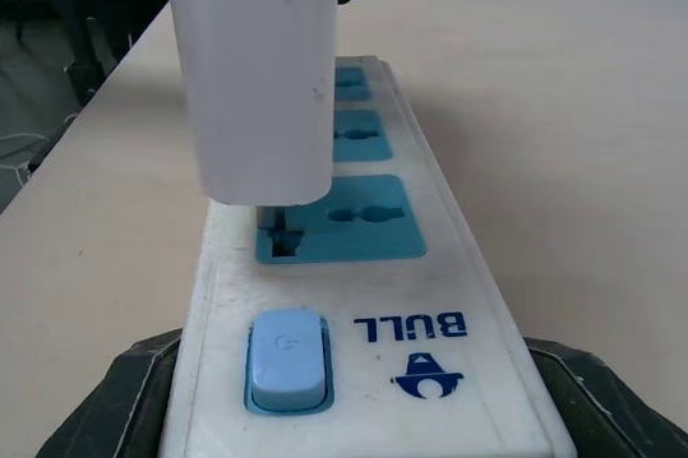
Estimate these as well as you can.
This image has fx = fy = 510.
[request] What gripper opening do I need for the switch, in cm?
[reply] 1.1 centimeters
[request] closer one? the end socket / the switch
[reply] the switch
